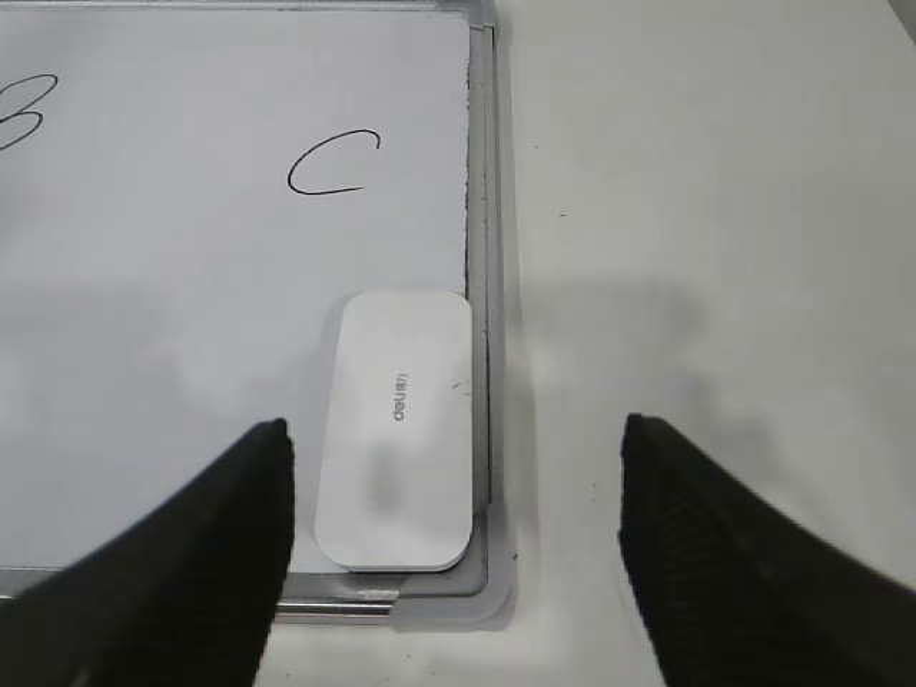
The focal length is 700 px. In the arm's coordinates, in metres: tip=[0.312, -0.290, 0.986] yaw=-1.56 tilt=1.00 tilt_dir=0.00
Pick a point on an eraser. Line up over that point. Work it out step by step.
Eraser: at (397, 427)
Going straight down, the gripper lands at: (443, 642)
Offset right in the picture: about -0.019 m
Offset up in the picture: about 0.075 m
Picture right, in the arm's axes = (cos(yaw), sin(yaw)) = (cos(-1.56), sin(-1.56)) = (0.011, -1.000)
Picture up, in the arm's axes = (-sin(yaw), cos(yaw)) = (1.000, 0.011)
Move = offset right * picture right + offset up * picture up = -0.019 * (0.011, -1.000) + 0.075 * (1.000, 0.011) = (0.075, 0.020) m
Target = tip + move = (0.312, -0.290) + (0.075, 0.020) = (0.387, -0.270) m
Length of the move = sqrt(0.075^2 + 0.020^2) = 0.078 m
Lined up before moving (within 0.02 m)? 0.078 >= 0.02, so no
